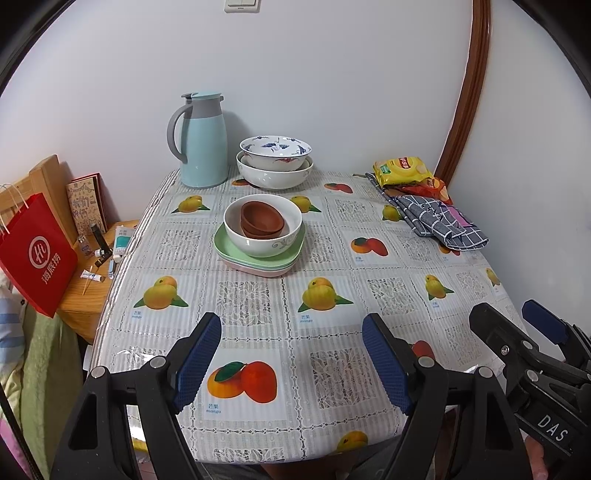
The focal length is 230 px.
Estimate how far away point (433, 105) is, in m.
0.54
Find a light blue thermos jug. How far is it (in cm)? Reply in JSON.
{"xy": [204, 137], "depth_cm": 43.2}
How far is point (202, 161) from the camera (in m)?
0.47
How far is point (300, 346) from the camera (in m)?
0.28
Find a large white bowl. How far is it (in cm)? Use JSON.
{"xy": [269, 180], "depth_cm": 48.3}
